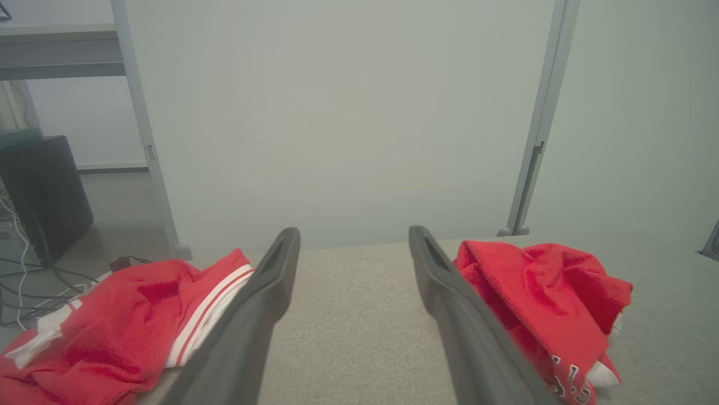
Checking pixel (541, 245) against pixel (155, 259), the farther from the camera turns out to be pixel (155, 259).
Looking at pixel (642, 172) and pixel (181, 43), the one further back is pixel (642, 172).
From where the picture was taken, pixel (558, 252) is about 0.281 m away.
Relative to the camera, pixel (608, 244) sits at a depth of 0.485 m.
Pixel (541, 245) lies at a distance from pixel (155, 259) of about 1.391 m.
